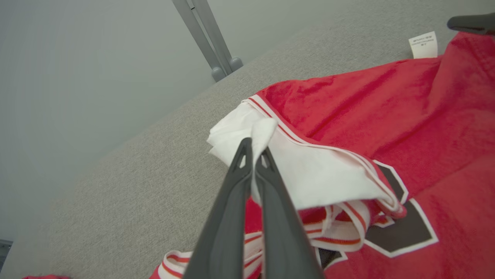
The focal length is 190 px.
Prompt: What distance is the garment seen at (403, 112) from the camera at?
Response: 0.176 m.

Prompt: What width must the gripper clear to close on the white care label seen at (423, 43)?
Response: 0.027 m.

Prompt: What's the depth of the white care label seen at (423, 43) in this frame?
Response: 0.206 m.

